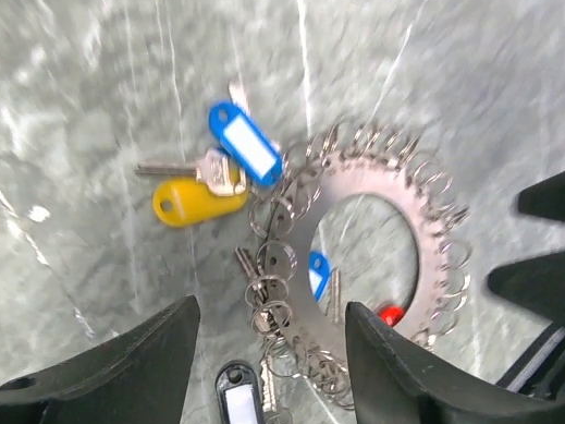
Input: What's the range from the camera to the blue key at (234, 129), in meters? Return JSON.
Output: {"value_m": 0.212}
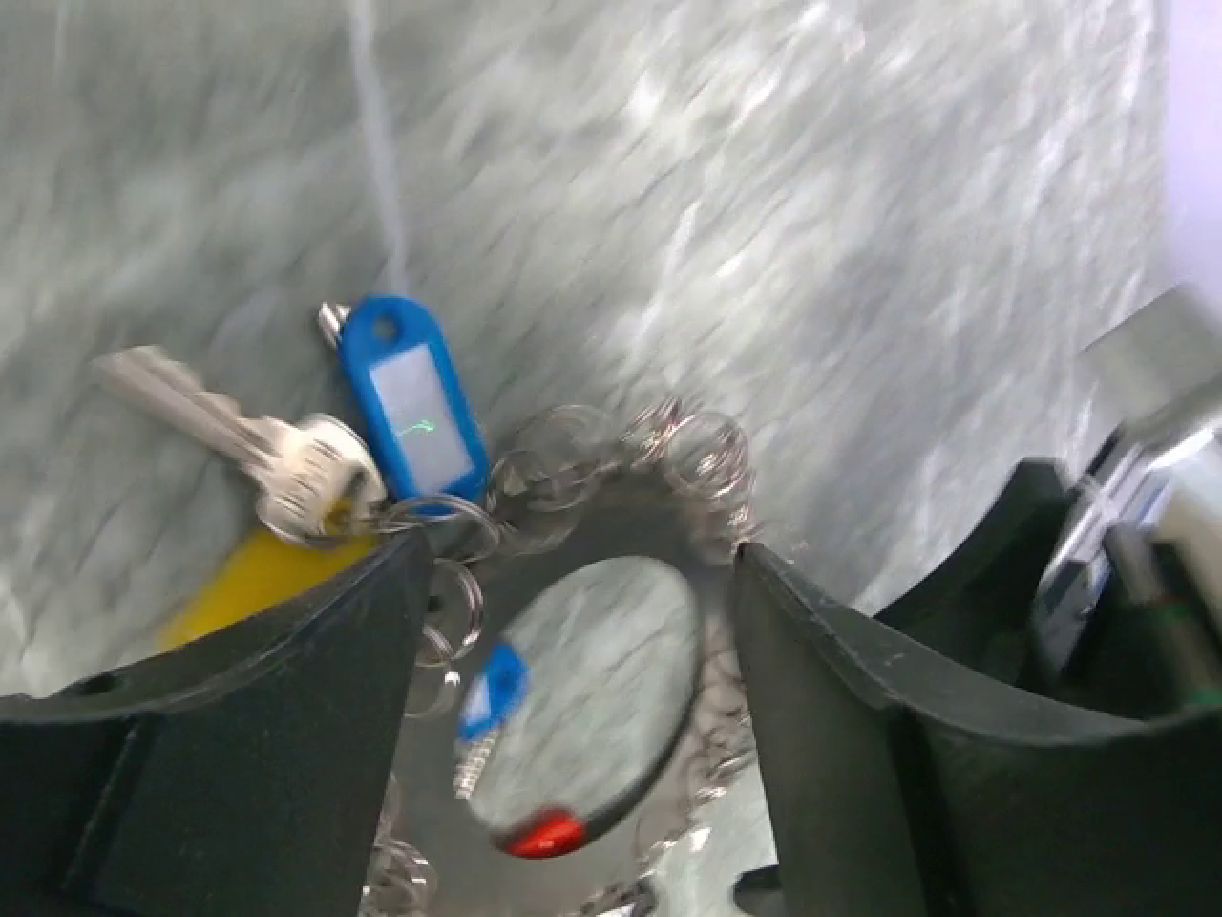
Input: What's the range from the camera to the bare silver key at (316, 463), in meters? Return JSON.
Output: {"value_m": 0.145}
